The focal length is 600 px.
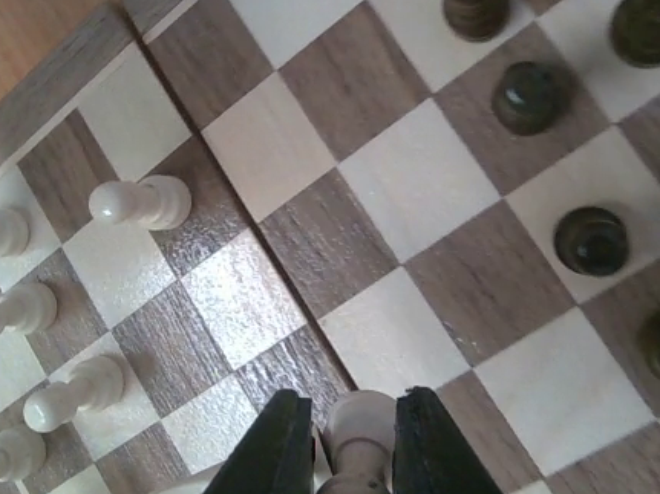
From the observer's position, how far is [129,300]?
18.0 centimetres

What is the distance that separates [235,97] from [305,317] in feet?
0.206

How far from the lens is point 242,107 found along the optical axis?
162 mm

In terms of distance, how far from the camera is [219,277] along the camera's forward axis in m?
0.169

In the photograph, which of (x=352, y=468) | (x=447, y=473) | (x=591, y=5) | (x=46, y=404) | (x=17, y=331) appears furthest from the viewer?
(x=17, y=331)

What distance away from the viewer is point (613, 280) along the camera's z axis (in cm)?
13.6

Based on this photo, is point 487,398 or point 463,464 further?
point 487,398

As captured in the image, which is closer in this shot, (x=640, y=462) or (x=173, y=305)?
(x=640, y=462)

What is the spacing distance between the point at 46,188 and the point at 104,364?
0.187ft

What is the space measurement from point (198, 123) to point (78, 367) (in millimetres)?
80

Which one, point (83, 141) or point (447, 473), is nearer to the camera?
point (447, 473)

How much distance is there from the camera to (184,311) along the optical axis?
0.572ft

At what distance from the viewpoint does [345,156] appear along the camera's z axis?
15.4cm

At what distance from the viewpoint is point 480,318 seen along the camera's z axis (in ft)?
0.482

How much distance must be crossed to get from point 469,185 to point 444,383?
0.162 ft

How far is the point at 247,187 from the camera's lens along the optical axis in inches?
6.45

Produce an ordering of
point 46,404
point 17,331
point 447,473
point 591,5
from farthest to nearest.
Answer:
point 17,331, point 46,404, point 591,5, point 447,473

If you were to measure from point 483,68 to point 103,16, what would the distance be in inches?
4.38

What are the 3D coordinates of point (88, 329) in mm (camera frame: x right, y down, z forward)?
(-74, 25, 186)

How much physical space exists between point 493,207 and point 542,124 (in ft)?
0.075

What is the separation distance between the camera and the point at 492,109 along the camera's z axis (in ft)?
0.449

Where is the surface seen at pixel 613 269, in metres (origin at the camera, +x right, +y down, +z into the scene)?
(0.054, 0.004, 0.113)

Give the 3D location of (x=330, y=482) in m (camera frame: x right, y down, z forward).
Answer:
(0.000, 0.033, 0.086)
